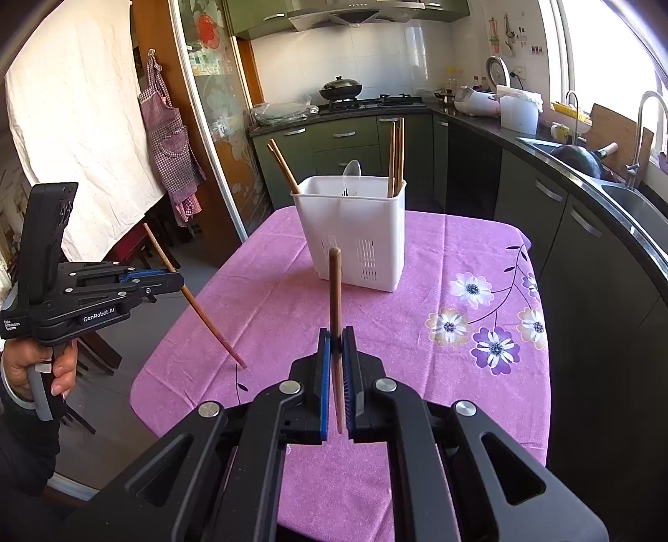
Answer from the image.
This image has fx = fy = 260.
Depth-wise, how much farther is the spot at (376, 98) than the spot at (167, 131)?
[A] 171 cm
[B] 83 cm
B
depth from camera for the spot at (278, 345)
[A] 34 cm
[B] 61 cm
A
Depth to the spot at (436, 125), please.
[A] 69 cm
[B] 140 cm
B
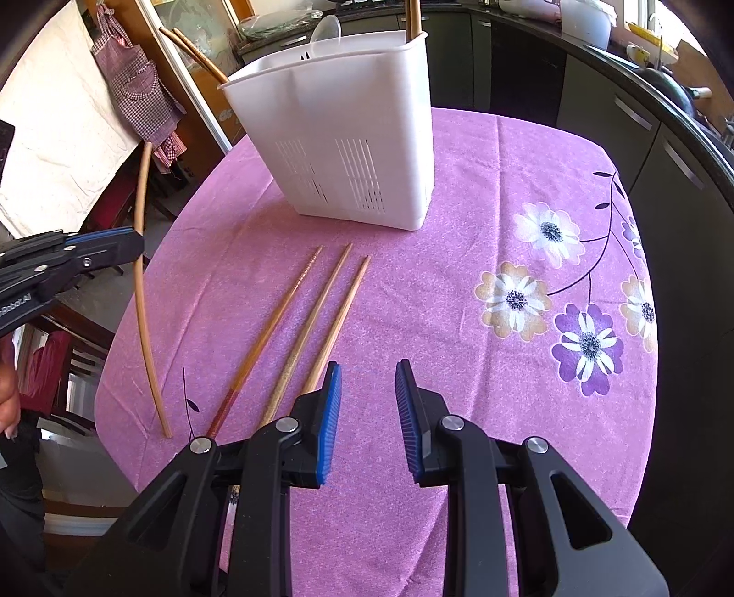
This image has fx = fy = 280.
depth from camera for the spot at (301, 176)
[A] 21 cm
[B] 44 cm
A
Depth to the spot at (376, 494), please.
[A] 15 cm
[B] 24 cm
A
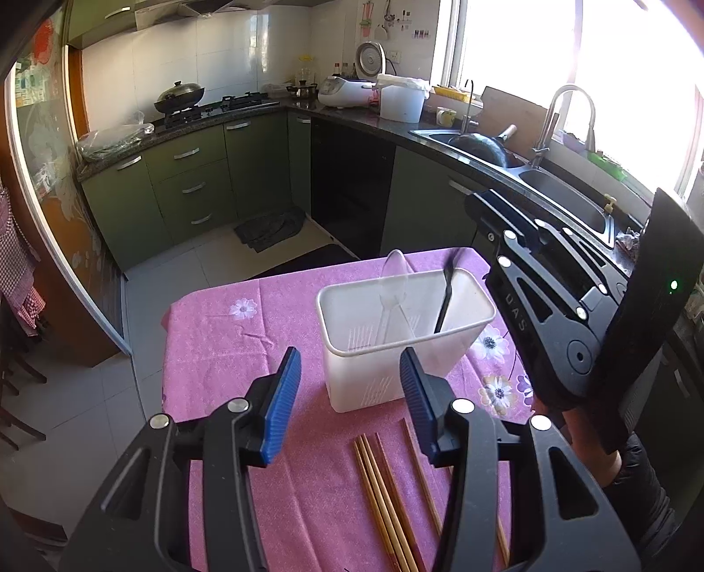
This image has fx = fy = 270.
depth from camera for the spot at (346, 145)
[A] 51 cm
[B] 239 cm
[C] 110 cm
C
Depth to the spot at (545, 242), please.
[A] 28 cm
[B] 8 cm
[C] 15 cm
[D] 55 cm
C
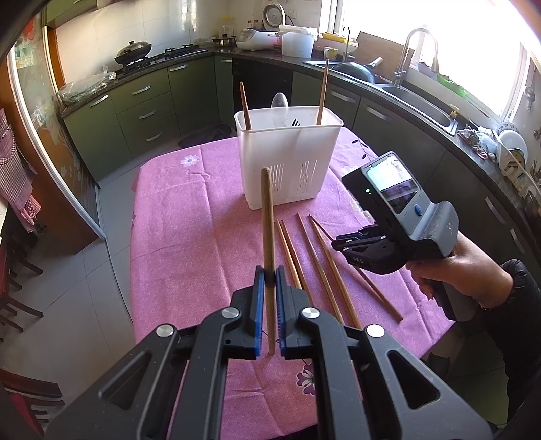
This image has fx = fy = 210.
depth from camera for the spot at (252, 397)
[A] 19 cm
[B] 39 cm
A
Depth to the spot at (198, 139), please.
[A] 117 cm
[B] 169 cm
[C] 356 cm
[D] 246 cm
B
